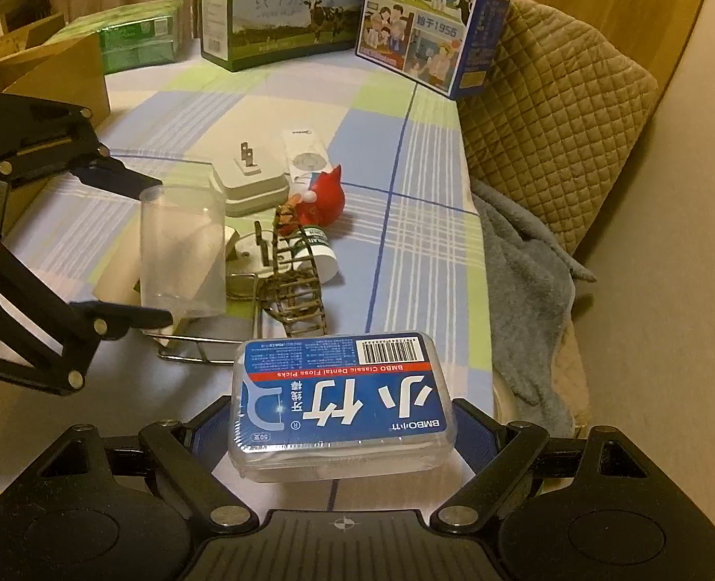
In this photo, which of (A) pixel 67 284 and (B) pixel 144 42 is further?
(B) pixel 144 42

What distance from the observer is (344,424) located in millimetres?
121

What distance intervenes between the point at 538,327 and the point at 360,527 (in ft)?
2.197

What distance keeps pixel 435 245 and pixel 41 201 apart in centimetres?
40.3

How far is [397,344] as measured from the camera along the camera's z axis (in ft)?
0.479

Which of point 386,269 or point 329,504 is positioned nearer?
point 329,504

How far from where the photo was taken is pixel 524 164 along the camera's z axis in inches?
27.47

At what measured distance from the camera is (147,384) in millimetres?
212

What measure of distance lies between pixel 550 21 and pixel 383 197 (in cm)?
51.8

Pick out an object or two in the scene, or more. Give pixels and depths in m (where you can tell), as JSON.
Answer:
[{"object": "cardboard box", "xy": [43, 71]}, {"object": "blue dental floss pick box", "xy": [342, 401], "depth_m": 0.127}, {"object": "quilted chair", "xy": [558, 107], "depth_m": 0.602}]

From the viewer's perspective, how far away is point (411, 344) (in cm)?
14.6

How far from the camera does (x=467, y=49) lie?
18.78 inches

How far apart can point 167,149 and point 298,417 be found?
371 mm

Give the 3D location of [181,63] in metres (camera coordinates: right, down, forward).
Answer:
(-0.300, -0.401, 0.543)

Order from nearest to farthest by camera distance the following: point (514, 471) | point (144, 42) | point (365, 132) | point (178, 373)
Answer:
point (514, 471)
point (178, 373)
point (365, 132)
point (144, 42)

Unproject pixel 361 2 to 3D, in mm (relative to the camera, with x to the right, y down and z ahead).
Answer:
(13, -536, 576)

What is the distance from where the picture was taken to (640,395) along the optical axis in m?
0.578

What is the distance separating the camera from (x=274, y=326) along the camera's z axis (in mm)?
253
